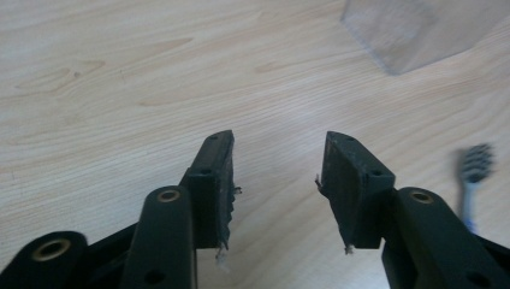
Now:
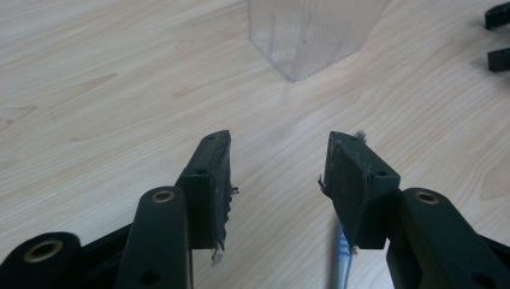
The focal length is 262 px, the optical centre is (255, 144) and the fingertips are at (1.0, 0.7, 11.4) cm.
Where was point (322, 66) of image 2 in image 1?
[428, 62]
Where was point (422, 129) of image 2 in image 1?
out of view
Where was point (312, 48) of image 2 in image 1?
[421, 42]
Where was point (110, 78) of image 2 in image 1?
[185, 43]
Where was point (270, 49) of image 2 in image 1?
[366, 36]
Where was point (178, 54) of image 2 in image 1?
[261, 27]
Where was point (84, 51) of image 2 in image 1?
[160, 10]
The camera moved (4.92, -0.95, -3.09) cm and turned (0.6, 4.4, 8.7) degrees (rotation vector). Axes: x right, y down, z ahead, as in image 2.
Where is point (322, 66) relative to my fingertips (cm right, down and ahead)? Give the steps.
In image 1: (428, 62)
Lens distortion: small
With the camera's turn undone = (428, 62) rotated by (-0.6, -4.4, -8.7) degrees = (387, 46)
Shift in x = 387 - 322 = 65 px
Pixels from centre = 387 - 255 = 132 px
Depth = (focal length * move right - pixels from centre * move ahead) / shift = (262 * 4.92 - 132 * (-3.09)) / 65 = (1289.04 - (-407.88)) / 65 = 1696.92 / 65 = 26.1 cm
Right of the camera = (x - centre x) * depth / focal length = (322 - 255) * 26.1 / 262 = 6.7 cm
Down from the camera = (y - centre y) * depth / focal length = (66 - 144) * 26.1 / 262 = -7.8 cm
Offset = (right, down, depth) - fingertips = (6.7, -7.8, 26.1) - (1.0, 0.7, 11.4) = (5.7, -8.5, 14.7) cm
Between the fingers? no
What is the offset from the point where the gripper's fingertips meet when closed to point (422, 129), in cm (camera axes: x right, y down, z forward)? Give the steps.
In image 1: out of view, so can't triangulate
Depth by eye ≈ 23.5 cm
Right of the camera ≈ 15.2 cm
Down from the camera ≈ -1.4 cm
Offset = (right, down, depth) - fingertips = (15.2, -1.4, 23.5) - (1.0, 0.7, 11.4) = (14.2, -2.1, 12.1) cm
Between the fingers? no
